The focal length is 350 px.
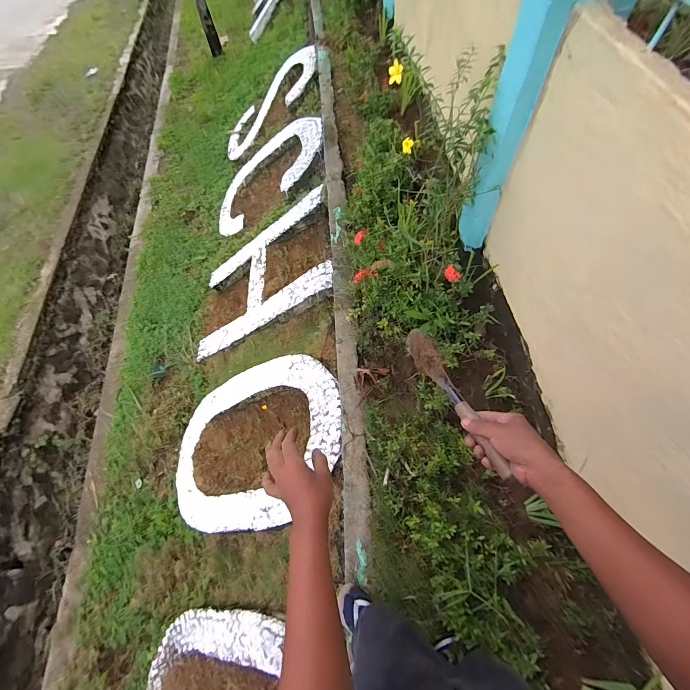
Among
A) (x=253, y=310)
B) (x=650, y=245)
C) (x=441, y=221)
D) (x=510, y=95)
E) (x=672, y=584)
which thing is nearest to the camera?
(x=672, y=584)

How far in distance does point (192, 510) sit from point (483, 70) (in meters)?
2.43

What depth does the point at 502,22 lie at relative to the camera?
4.029ft

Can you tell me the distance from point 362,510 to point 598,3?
1.56 meters

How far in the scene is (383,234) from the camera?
61.45 inches

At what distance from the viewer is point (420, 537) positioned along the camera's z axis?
102.0 centimetres

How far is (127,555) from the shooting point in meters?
2.19

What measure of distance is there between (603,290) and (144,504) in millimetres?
2808

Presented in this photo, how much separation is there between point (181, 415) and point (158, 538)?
2.664ft

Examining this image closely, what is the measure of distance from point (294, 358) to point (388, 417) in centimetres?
64.8

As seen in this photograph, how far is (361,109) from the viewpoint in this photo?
247.1 cm

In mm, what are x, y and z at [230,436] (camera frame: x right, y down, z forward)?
(-687, 546, 2072)

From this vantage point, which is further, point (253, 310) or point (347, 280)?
point (253, 310)

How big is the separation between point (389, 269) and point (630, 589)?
123.8 centimetres

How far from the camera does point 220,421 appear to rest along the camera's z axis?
2.09 meters

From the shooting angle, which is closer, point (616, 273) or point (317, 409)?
point (616, 273)

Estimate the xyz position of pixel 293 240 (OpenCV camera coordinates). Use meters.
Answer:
(-0.362, -0.729, 2.414)

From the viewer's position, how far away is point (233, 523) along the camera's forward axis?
1.63 meters

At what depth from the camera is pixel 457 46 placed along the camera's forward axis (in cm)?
153.9

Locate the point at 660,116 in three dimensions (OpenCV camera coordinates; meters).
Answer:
(0.618, -0.447, 0.676)

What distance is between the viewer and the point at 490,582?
3.313 ft

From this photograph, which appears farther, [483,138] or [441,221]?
[441,221]

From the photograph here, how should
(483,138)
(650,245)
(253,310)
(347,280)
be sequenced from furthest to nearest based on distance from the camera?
(253,310) → (347,280) → (483,138) → (650,245)
